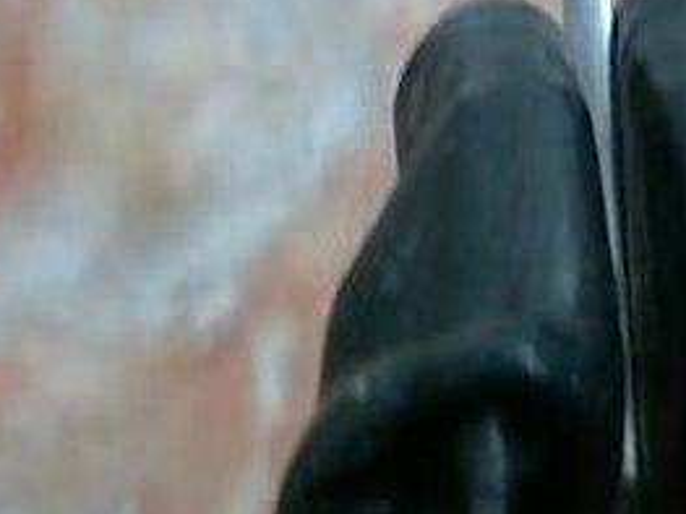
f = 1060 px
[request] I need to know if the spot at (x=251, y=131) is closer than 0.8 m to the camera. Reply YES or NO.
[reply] YES
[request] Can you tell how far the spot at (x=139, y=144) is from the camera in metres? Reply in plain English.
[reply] Around 0.406 m.
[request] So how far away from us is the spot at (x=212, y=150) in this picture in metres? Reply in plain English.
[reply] 0.388 m, roughly.
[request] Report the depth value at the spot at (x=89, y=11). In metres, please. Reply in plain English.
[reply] The camera is 0.552 m from the spot at (x=89, y=11).
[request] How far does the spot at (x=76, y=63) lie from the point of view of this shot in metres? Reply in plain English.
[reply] The spot at (x=76, y=63) sits about 0.491 m away.
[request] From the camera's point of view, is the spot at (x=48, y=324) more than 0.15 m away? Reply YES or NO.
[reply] YES
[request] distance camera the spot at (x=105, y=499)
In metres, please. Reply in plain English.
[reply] I'd estimate 0.260 m.
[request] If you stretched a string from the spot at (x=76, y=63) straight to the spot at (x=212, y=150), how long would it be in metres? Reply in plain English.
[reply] They're about 0.136 m apart.
